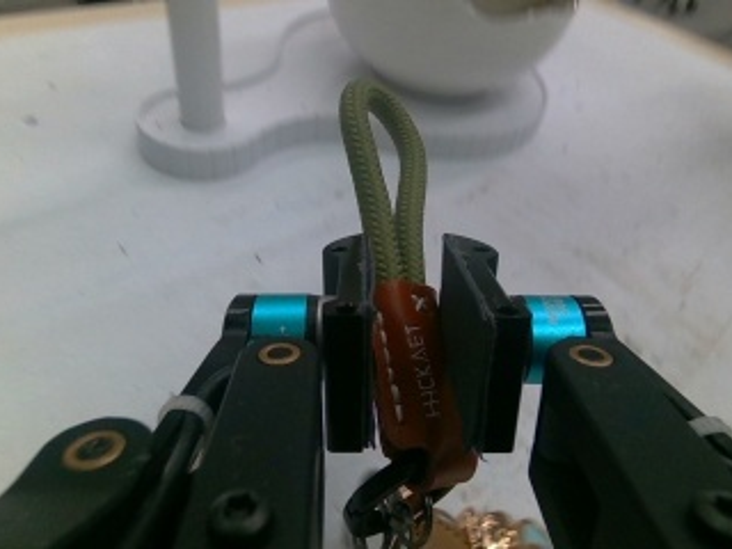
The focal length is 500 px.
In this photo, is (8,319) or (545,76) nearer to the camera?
(8,319)

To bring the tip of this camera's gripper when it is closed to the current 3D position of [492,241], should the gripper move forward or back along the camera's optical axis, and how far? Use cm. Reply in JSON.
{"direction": "forward", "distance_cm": 11.3}

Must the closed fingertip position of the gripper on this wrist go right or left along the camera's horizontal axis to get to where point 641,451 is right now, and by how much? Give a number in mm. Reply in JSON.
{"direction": "right", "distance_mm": 22}

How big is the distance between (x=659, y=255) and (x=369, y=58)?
17.8 centimetres

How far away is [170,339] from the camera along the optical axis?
0.543 feet

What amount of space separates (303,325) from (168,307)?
0.105 meters

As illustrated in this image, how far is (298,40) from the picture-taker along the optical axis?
0.312 metres

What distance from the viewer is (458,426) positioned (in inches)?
3.66

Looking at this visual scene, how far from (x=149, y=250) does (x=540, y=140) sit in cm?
22.8

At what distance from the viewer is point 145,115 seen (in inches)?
8.97

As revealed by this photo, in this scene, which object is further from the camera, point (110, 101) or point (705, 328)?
point (110, 101)

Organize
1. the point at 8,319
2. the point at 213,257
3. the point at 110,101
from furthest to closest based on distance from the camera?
the point at 110,101 → the point at 213,257 → the point at 8,319

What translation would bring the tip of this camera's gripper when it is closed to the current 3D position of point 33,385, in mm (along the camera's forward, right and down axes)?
(34, -109, 26)

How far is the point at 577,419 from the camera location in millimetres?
64

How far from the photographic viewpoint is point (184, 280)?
7.21 inches

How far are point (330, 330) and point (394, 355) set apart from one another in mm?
22

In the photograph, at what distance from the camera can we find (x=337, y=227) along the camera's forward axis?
0.217 meters

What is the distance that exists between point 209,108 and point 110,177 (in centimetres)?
5.3

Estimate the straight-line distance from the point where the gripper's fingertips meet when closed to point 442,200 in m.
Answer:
0.138

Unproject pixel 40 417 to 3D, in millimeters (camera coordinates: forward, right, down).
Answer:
(141, -94, 41)

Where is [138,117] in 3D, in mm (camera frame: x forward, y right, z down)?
(226, -104, -72)

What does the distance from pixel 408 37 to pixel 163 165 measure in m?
0.130

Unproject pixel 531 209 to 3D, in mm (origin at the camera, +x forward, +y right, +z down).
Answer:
(248, 82, -32)

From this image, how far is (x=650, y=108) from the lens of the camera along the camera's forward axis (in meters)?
0.357

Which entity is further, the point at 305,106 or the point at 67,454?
the point at 305,106

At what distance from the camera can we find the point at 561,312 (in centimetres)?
8.5

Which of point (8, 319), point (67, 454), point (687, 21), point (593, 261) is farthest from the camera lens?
point (687, 21)
